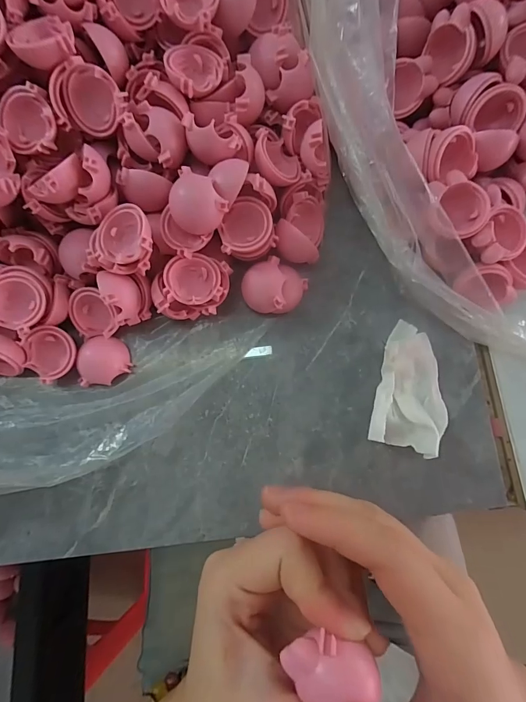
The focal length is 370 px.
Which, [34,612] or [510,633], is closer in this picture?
[34,612]

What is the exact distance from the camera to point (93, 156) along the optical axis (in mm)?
178

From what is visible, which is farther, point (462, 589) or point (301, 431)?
point (301, 431)

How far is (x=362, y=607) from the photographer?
143 mm

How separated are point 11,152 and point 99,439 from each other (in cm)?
15.6

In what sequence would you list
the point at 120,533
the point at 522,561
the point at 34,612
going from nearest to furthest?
the point at 120,533
the point at 34,612
the point at 522,561

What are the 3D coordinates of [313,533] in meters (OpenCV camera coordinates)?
(0.019, 0.069, 0.139)

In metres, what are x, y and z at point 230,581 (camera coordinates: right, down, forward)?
(-0.013, 0.092, 0.147)

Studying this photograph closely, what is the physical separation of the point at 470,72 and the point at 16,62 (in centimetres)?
23.7

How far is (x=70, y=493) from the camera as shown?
0.204m

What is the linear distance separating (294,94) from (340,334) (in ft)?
0.449

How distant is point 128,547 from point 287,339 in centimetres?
14.5

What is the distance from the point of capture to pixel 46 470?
204mm

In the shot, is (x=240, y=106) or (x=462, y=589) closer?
(x=462, y=589)

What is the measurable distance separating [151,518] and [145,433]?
0.046 metres

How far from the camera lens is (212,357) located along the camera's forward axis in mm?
218

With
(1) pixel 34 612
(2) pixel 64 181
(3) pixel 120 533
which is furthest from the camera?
(1) pixel 34 612

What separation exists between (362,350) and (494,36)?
0.177m

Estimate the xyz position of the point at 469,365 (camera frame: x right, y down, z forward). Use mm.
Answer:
(121, 9, 215)

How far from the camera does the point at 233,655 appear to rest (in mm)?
142

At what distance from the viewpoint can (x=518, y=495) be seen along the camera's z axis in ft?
0.679

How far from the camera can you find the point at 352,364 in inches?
8.53

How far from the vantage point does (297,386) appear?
215mm
